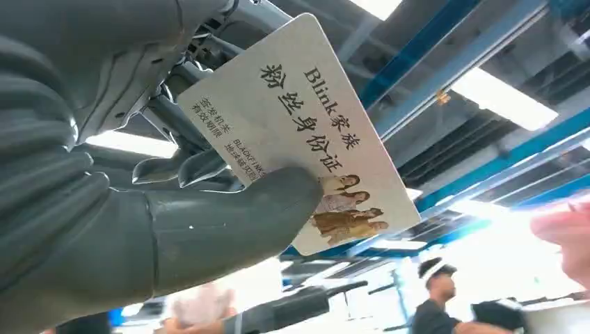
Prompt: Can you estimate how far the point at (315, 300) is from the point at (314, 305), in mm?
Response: That's roughly 8 mm.

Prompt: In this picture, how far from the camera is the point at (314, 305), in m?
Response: Depth: 0.459 m.

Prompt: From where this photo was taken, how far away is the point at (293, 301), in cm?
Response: Estimated at 45.1 cm.

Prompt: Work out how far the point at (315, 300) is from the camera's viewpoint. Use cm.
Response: Looks like 46.3 cm.

